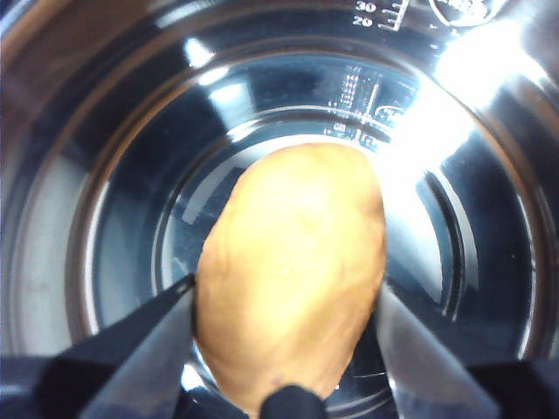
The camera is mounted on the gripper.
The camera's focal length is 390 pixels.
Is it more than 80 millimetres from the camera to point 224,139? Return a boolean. True
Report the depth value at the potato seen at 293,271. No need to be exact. The potato seen at 293,271 appears at a camera distance of 108 millimetres.
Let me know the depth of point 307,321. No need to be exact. The distance from the camera to point 307,321 is 107 millimetres.
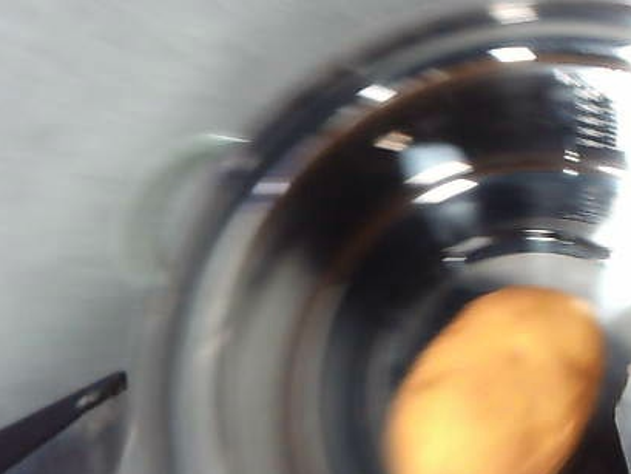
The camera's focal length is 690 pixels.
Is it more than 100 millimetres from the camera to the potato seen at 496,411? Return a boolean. True
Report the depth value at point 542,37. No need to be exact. Point 542,37 appears at a camera distance of 215 millimetres.
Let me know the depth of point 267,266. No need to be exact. The distance from the camera to point 267,266 is 245 millimetres.
